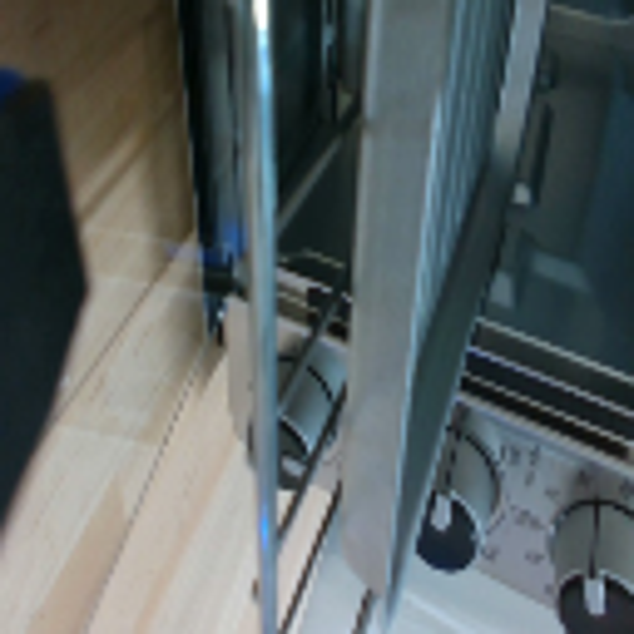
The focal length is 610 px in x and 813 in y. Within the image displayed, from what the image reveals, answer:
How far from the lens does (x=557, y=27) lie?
36.1 cm

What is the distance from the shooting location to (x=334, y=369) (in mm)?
252

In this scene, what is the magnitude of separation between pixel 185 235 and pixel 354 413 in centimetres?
14.5

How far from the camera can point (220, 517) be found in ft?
1.135

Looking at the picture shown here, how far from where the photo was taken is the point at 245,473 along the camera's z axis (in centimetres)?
37.3

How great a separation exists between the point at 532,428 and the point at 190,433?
15.2cm

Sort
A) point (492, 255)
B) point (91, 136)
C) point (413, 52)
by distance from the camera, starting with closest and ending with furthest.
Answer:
1. point (413, 52)
2. point (91, 136)
3. point (492, 255)

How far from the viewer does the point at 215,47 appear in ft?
0.689

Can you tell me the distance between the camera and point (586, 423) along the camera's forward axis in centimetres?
22.2

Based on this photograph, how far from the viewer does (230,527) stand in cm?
36.5

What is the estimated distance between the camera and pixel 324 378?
0.827 feet

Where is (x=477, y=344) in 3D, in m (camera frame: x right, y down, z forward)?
(0.061, 0.008, 0.234)

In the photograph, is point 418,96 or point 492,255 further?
point 492,255

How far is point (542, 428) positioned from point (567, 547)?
34 millimetres

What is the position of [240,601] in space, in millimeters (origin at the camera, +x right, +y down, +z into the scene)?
(-51, 142, 407)

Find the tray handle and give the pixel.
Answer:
(260, 324)

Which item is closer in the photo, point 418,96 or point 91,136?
point 418,96
